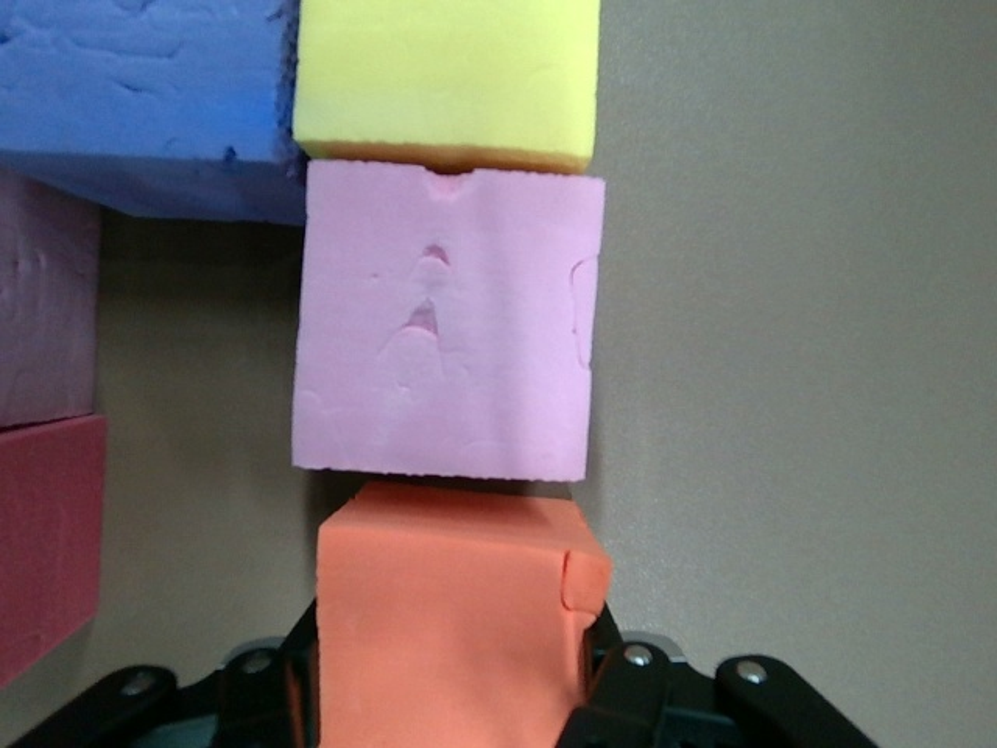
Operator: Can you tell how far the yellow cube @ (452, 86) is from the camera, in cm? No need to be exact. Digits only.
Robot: 12
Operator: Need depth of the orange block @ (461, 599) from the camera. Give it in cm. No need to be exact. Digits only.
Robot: 12
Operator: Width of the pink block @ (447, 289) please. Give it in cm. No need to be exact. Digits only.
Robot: 6
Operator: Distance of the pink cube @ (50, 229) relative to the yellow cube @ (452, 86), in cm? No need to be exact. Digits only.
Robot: 11
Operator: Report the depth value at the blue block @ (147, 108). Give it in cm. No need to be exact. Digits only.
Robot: 12
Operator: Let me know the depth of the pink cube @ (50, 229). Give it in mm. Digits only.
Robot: 153
